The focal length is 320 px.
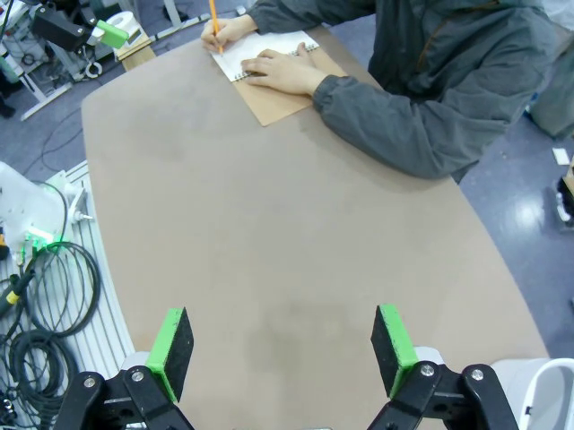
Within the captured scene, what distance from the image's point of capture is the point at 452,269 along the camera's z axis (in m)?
0.463

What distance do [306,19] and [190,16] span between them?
5.834 ft

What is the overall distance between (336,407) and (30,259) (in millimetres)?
740

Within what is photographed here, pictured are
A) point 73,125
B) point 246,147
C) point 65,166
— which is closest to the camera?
point 246,147

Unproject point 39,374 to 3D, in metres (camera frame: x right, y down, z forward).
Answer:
(-0.579, 0.356, 0.540)

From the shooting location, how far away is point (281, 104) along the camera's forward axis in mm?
583

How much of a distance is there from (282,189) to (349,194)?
0.107m

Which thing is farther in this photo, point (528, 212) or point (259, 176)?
point (528, 212)

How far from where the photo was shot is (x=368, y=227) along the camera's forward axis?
49.3cm

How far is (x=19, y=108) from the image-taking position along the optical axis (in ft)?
6.220

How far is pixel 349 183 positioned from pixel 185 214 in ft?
0.897

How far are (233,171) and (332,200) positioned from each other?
171mm

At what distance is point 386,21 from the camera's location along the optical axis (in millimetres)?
576

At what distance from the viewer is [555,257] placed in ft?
4.280

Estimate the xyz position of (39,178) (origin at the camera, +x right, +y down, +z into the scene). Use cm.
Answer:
(-158.1, -28.1, 163.1)

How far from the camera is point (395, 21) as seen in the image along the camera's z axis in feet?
1.827

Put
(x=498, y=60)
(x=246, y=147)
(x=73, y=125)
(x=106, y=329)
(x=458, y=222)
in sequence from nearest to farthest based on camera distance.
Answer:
(x=498, y=60), (x=458, y=222), (x=246, y=147), (x=106, y=329), (x=73, y=125)

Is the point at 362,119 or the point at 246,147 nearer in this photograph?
the point at 362,119

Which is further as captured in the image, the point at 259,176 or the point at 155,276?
the point at 259,176

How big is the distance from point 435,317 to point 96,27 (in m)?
0.563

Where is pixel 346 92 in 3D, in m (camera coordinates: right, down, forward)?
(0.096, -0.212, 0.495)

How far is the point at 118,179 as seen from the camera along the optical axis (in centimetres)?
54.9

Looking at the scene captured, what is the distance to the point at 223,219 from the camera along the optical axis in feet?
1.675
